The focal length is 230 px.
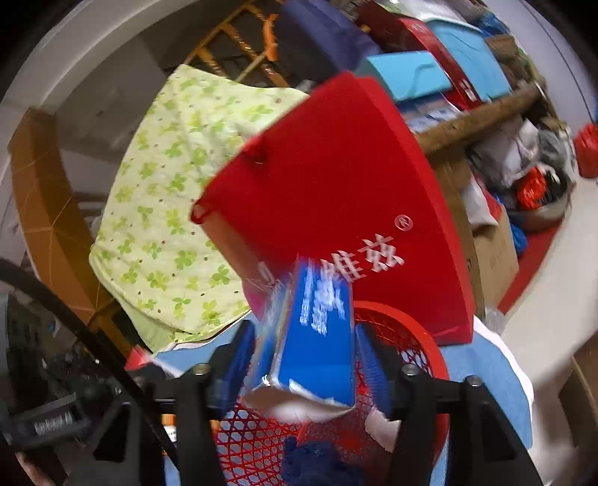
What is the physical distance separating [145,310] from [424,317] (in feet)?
3.79

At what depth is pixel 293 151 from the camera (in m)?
0.16

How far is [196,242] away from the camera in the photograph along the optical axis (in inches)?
40.30

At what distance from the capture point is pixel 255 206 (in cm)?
19.7

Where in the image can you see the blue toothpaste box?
(321, 329)

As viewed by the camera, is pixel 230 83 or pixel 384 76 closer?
pixel 384 76

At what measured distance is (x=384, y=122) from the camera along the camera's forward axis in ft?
0.42

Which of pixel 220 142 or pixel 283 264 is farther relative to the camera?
pixel 220 142

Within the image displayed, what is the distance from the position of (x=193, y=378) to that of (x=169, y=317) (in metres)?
1.05

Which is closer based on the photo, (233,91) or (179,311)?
(233,91)

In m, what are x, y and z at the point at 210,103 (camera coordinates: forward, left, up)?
(0.747, 0.391, 0.686)

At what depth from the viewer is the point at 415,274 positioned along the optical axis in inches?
7.35

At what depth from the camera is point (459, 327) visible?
20.3 cm

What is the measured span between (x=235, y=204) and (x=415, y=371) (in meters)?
0.19

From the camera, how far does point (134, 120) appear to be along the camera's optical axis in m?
2.05

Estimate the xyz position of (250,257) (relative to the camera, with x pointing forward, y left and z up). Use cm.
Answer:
(24.7, 5.7, 0.7)

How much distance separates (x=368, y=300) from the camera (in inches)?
8.65

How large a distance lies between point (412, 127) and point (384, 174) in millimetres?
325
